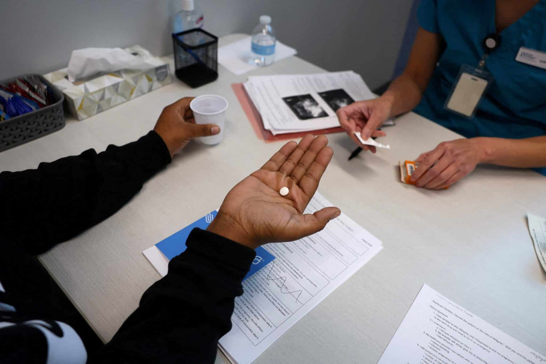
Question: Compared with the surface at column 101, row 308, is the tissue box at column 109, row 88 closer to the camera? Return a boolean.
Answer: false

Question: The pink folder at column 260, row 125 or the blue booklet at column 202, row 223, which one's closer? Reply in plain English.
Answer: That would be the blue booklet.

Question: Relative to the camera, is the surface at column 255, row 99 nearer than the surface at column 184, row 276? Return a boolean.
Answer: false

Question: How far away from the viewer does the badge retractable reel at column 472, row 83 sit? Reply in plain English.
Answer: The depth is 83 cm.

